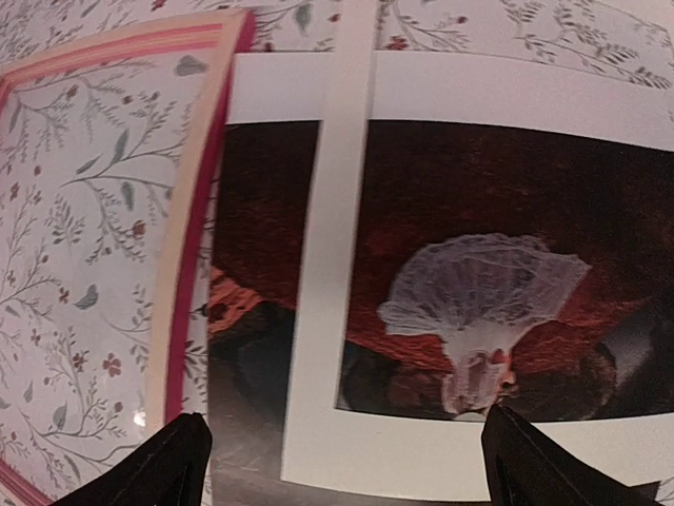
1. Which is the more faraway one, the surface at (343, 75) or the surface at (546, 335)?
The surface at (343, 75)
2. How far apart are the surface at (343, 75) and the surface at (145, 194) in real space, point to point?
About 14.6 cm
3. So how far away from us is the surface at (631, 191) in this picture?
About 16.8 cm
